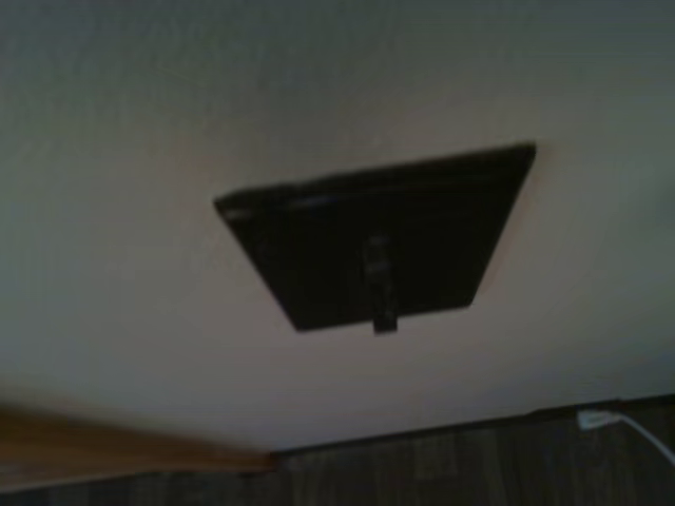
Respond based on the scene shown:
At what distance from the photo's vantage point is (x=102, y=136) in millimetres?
101

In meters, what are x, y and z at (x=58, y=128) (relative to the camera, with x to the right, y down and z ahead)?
(-0.044, -0.020, 0.098)

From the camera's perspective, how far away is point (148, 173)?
4.38 inches

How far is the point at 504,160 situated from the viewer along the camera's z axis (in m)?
0.118

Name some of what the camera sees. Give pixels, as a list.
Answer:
- small toggle (380, 289)

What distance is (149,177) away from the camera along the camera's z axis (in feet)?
0.368

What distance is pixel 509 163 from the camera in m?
0.119

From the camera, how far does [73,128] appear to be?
0.321ft

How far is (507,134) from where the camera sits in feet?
0.367

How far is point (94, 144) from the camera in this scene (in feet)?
0.335

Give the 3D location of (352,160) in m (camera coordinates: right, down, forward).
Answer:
(0.001, -0.017, 0.114)
